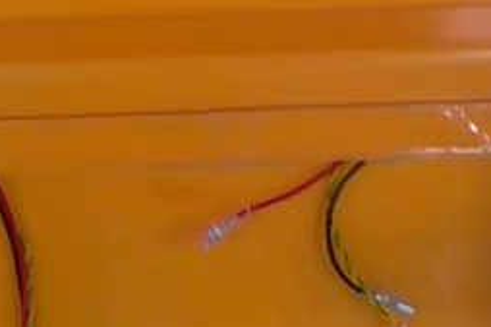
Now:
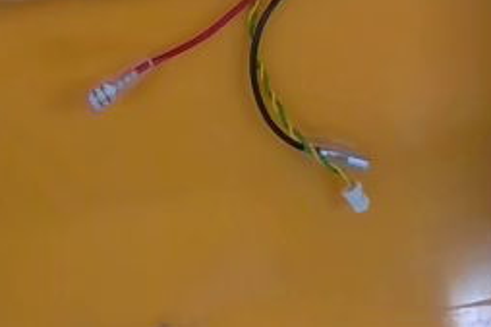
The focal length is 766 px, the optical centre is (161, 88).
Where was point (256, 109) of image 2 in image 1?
[326, 256]
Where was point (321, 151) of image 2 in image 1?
[376, 296]
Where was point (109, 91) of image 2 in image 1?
[216, 232]
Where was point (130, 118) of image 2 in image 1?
[225, 254]
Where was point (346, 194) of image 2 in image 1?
out of view
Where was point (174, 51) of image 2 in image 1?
[267, 204]
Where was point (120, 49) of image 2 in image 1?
[224, 198]
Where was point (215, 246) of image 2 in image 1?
out of view
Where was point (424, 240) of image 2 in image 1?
out of view
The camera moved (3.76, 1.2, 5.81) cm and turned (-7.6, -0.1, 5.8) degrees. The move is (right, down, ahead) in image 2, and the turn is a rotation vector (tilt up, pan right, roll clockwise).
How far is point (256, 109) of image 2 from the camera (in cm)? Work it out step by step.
Match in image 1: (326, 256)
Lens distortion: small
With the camera's turn undone = (326, 256) rotated by (7.6, 0.1, -5.8) degrees = (335, 135)
Parallax in x = 335 − 256 = 79 px
Pixels from centre = 335 − 161 = 174 px
Depth = (focal length × move right − pixels from centre × move ahead) ÷ parallax = (766 × 3.76 − 174 × 5.81) ÷ 79 = (2880.16 − 1010.94) ÷ 79 = 1869.22 ÷ 79 = 23.7 cm
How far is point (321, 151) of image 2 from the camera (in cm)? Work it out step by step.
Match in image 1: (376, 296)
Lens distortion: small
With the camera's turn undone = (376, 296) rotated by (7.6, 0.1, -5.8) degrees = (387, 168)
Parallax in x = 387 − 321 = 66 px
Pixels from centre = 387 − 161 = 226 px
Depth = (focal length × move right − pixels from centre × move ahead) ÷ parallax = (766 × 3.76 − 226 × 5.81) ÷ 66 = (2880.16 − 1313.06) ÷ 66 = 1567.1 ÷ 66 = 23.7 cm
